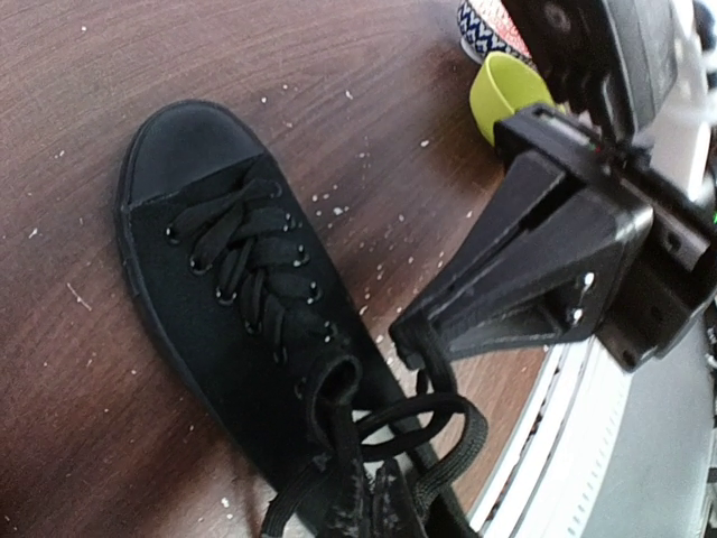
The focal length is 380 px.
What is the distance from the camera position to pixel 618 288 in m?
0.114

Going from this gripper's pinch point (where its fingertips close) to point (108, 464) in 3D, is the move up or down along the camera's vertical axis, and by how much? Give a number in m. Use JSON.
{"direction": "down", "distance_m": 0.029}

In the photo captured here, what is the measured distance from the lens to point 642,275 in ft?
0.340

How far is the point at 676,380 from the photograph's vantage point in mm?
385

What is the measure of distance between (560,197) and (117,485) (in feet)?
0.691

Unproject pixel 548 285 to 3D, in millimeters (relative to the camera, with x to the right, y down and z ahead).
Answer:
(52, 1, 101)

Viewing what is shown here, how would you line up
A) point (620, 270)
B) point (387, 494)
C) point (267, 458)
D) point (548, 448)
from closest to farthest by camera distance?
point (387, 494) < point (620, 270) < point (267, 458) < point (548, 448)

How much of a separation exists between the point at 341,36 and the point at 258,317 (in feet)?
0.866

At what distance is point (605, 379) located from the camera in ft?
0.979

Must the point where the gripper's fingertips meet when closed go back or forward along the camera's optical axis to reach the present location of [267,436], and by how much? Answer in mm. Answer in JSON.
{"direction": "forward", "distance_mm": 39}

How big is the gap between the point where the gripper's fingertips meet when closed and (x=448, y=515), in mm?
54

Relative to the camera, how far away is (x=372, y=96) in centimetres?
26.6

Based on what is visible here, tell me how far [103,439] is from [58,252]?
0.091 m

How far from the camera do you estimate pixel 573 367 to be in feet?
0.925

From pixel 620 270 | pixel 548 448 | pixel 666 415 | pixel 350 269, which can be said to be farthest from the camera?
pixel 666 415

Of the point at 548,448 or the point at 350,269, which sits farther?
the point at 548,448

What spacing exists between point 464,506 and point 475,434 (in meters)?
0.131

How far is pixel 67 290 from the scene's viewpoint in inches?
5.48

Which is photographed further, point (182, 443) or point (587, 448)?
point (587, 448)

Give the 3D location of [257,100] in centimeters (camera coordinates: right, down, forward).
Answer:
(-7.2, -11.6, 21.8)

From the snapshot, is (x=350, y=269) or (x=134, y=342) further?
(x=350, y=269)

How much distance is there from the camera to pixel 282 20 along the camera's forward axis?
0.827 feet

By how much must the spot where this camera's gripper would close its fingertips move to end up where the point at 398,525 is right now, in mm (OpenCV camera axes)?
(5, -6, -31)

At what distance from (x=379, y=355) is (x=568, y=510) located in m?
0.232

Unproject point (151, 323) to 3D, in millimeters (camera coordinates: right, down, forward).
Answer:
(-88, 18, 136)

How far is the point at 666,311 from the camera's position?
3.86 inches

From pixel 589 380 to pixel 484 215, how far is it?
0.842ft
